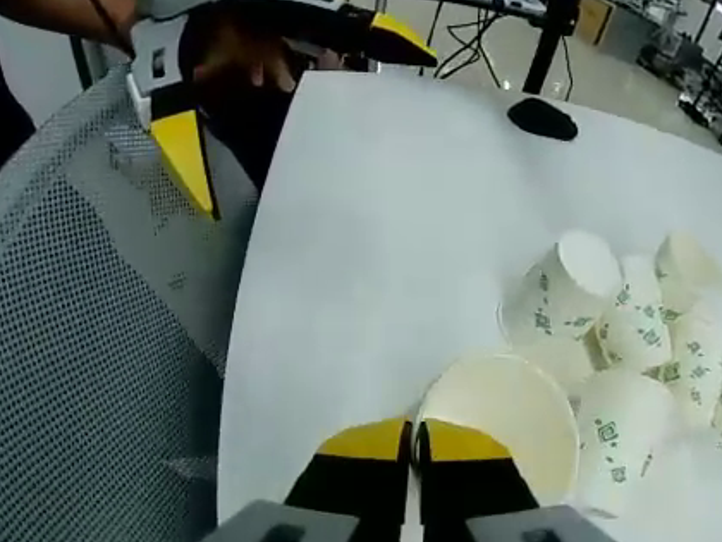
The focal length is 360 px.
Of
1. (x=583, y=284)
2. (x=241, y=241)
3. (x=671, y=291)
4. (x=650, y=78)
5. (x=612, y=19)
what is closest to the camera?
(x=583, y=284)

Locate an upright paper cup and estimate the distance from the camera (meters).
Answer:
(509, 425), 0.128 meters

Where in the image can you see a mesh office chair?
(66, 319)

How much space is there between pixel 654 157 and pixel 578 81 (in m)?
2.763

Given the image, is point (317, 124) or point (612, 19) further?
point (612, 19)

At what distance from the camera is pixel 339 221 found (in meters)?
0.310

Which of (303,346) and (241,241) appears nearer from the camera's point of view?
(303,346)

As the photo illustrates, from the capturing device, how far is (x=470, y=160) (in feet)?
1.220

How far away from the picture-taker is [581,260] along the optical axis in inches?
7.60

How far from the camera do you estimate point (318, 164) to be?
352 millimetres

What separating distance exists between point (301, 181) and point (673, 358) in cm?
36.2

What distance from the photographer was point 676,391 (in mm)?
180

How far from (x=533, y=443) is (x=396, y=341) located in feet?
0.451

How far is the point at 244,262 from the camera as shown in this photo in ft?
0.922

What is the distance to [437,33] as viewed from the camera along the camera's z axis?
8.311 ft

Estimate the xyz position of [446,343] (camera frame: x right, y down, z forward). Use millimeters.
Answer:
(60, 53, 252)

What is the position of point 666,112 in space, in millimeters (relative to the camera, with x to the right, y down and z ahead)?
(3057, -1580, 2426)

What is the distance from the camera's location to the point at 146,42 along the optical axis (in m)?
0.133

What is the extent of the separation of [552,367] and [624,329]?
0.206ft

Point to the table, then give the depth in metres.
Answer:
(375, 250), 0.295 metres
